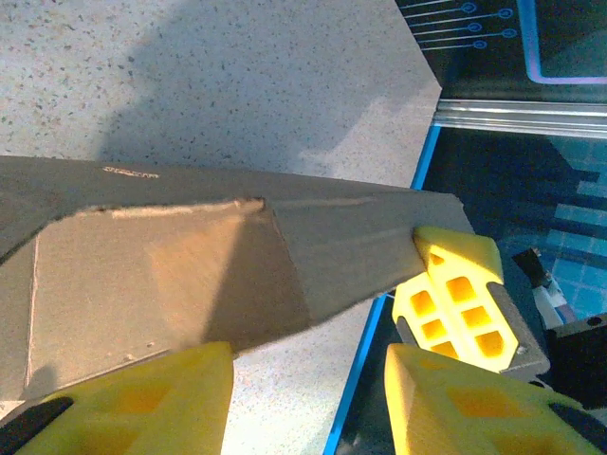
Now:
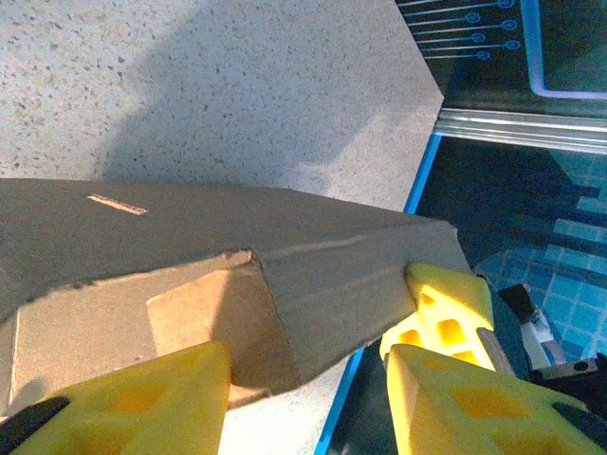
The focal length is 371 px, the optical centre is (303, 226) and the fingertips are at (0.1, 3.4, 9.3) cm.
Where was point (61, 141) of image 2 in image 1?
[76, 140]
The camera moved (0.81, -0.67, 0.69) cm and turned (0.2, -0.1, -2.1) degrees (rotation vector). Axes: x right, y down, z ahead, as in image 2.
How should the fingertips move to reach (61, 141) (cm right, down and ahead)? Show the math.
Same point in image 1: (76, 140)
Lens distortion: small
Without the rotation = (76, 140) rotated by (-0.2, 0.1, 2.1) degrees = (80, 133)
Shift in x = 80 − 61 = 19 px
Pixels from centre = 80 − 303 = -223 px
Depth = (focal length × move right − pixels from centre × move ahead) ÷ shift = (371 × 0.81 − (-223) × 0.69) ÷ 19 = (300.51 − (-153.87)) ÷ 19 = 454.38 ÷ 19 = 23.9 cm
Right of the camera ≈ -15.8 cm
Down from the camera ≈ -5.6 cm
From the fingertips = (right, down, depth) − fingertips = (-15.8, -5.6, 23.9) − (0.1, 3.4, 9.3) = (-15.9, -9.0, 14.6) cm
Between the fingers? no
